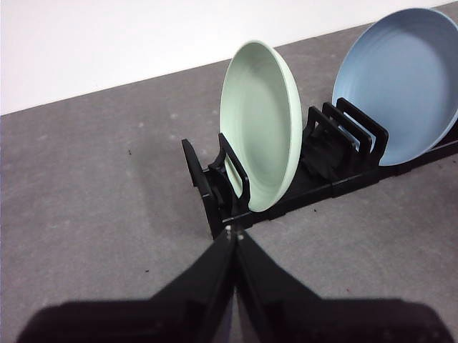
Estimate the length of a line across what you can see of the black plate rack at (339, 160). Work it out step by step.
Actual size ≈ 13.3 cm
Edge pixels: (312, 107), (337, 196)
Size in pixels = √((337 - 312)² + (196 - 107)²) = 92 px
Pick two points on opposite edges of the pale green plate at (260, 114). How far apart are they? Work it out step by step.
Actual size ≈ 18.9 cm
Edge pixels: (261, 42), (261, 211)
Size in pixels = 211 - 42 = 169 px
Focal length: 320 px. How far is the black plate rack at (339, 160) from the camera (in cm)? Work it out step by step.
Distance from the camera = focal length × actual size / size in pixels = 320 × 13.3 / 92 = 46.3 cm
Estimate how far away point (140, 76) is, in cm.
77.2
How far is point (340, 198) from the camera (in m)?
0.431
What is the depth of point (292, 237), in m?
0.394
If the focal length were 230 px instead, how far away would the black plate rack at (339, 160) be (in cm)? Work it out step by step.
Distance from the camera = focal length × actual size / size in pixels = 230 × 13.3 / 92 = 33.2 cm
